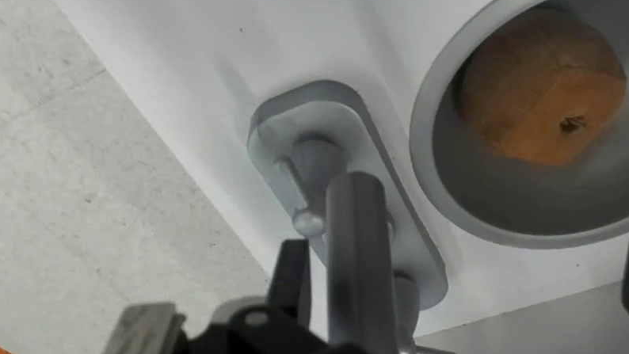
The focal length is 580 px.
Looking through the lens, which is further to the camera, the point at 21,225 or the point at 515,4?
the point at 21,225

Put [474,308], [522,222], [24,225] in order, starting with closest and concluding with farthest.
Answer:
1. [522,222]
2. [474,308]
3. [24,225]

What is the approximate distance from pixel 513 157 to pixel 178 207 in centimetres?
66.8

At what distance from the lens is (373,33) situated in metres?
0.273

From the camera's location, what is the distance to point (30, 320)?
1.007 m

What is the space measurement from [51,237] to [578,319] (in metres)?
0.834

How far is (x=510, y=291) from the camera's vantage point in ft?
1.214

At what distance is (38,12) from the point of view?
880 mm

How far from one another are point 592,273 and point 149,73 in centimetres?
28.8

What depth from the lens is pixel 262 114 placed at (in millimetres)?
293

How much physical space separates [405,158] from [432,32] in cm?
7.3

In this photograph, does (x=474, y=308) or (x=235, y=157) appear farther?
(x=474, y=308)

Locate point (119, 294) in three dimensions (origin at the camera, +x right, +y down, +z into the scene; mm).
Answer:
(-323, 197, 997)

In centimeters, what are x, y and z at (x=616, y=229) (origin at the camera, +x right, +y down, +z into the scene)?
(17.8, 3.1, 32.7)

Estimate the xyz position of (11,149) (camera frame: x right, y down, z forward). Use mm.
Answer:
(-456, -41, 930)

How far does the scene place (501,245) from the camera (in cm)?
34.7

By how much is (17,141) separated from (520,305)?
2.661ft

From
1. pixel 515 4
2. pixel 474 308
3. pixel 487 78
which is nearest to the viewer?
pixel 515 4

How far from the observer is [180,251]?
95.0cm

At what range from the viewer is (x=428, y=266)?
34.2cm

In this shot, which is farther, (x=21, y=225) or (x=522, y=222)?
(x=21, y=225)

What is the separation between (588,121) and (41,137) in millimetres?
823

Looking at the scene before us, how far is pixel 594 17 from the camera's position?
0.289 m
